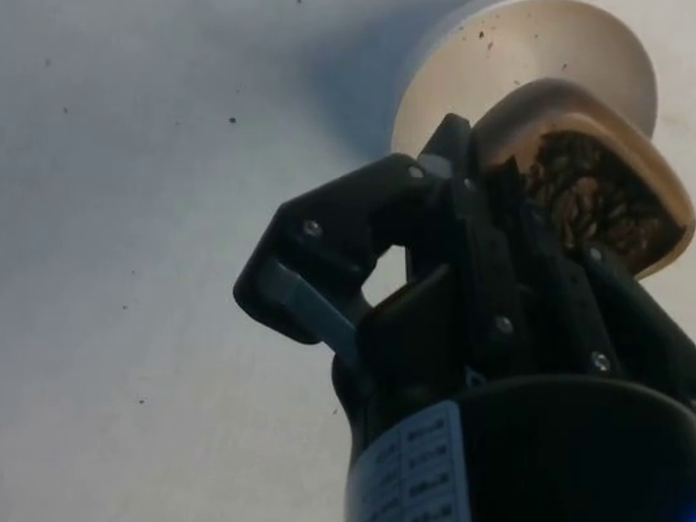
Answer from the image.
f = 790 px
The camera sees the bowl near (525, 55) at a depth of 14.7 in.
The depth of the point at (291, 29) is 13.9 in.
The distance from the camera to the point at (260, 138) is 15.0 in.
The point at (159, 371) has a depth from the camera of 17.9 in.
